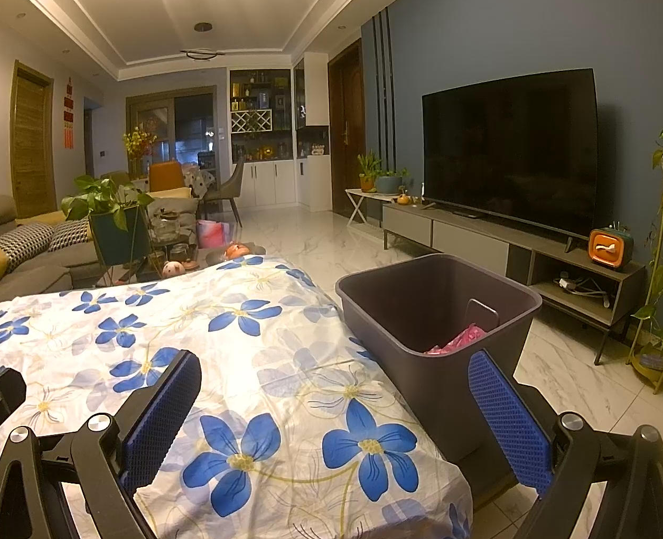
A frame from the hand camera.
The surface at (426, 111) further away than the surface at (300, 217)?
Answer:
No.
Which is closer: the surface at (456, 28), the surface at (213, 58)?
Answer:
surface at (456, 28)
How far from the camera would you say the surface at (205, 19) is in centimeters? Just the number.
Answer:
284
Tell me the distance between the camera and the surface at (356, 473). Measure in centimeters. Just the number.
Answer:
24
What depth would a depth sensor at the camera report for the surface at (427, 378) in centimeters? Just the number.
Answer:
32
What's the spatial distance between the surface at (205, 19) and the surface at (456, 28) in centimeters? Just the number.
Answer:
289
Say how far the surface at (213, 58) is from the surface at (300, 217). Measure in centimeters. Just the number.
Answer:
302
